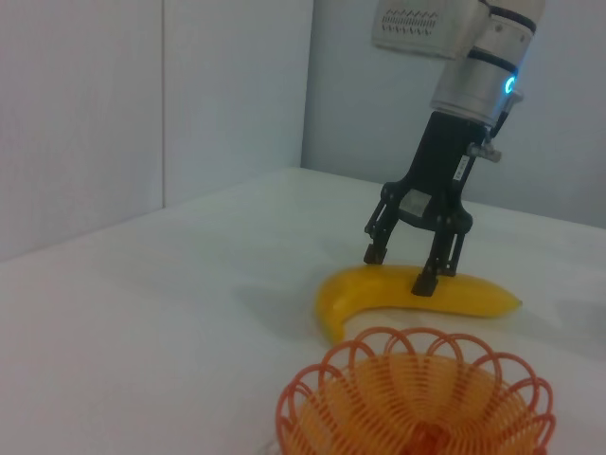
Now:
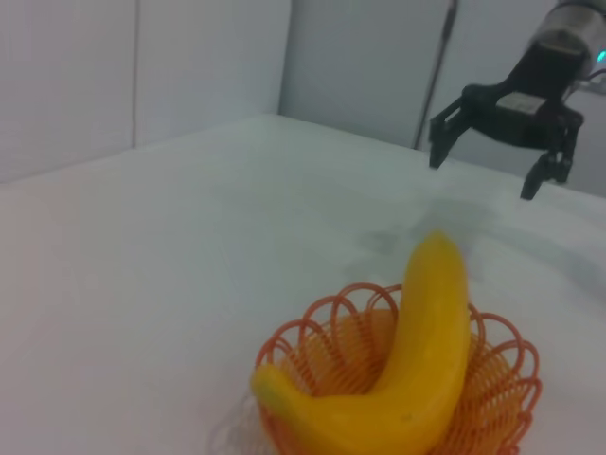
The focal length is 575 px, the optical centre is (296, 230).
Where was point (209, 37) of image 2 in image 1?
[230, 100]
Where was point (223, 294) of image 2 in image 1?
[249, 344]
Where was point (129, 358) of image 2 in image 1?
[160, 409]
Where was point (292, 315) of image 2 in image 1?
[315, 362]
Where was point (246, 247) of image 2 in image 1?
[270, 298]
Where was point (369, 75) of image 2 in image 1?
[386, 125]
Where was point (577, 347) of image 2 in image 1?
[601, 383]
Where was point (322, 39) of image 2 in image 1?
[338, 94]
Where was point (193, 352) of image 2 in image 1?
[221, 401]
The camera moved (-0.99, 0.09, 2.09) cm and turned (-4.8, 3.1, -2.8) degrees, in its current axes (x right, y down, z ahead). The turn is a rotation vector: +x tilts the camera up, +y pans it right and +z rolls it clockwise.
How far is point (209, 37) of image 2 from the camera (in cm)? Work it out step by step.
Match in image 1: (230, 100)
Lens distortion: small
Corrected for the turn = (230, 100) rotated by (4.8, -3.1, 2.8) degrees = (204, 43)
Shift in y = 43 - 37 = 6 px, too small to triangulate
Depth by eye ~ 75.0 cm
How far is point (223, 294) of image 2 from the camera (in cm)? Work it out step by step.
Match in image 1: (249, 344)
Lens distortion: small
Corrected for the turn = (249, 344) rotated by (4.8, -3.1, 2.8) degrees = (214, 292)
Shift in x = 214 - 223 = -9 px, too small to triangulate
Depth by eye ~ 42.1 cm
